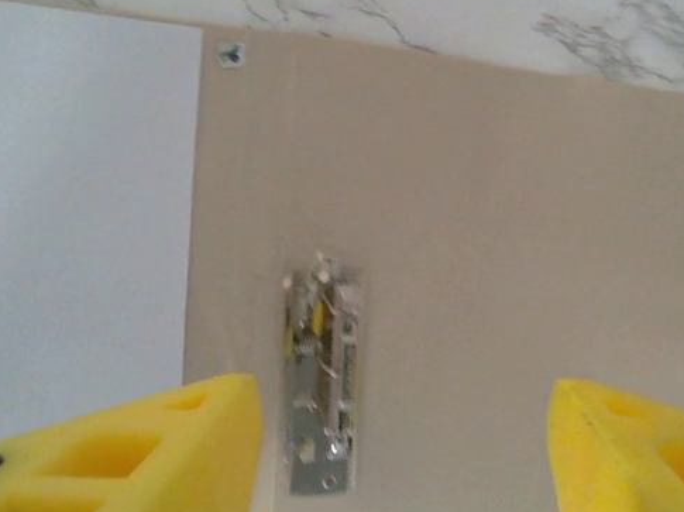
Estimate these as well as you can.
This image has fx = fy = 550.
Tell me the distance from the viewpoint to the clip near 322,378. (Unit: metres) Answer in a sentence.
The estimated depth of the clip near 322,378 from the camera is 0.244 metres.
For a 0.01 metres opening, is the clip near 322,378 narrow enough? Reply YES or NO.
NO
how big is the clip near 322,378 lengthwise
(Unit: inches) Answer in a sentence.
The span of the clip near 322,378 along its longest direction is 4.2 inches.
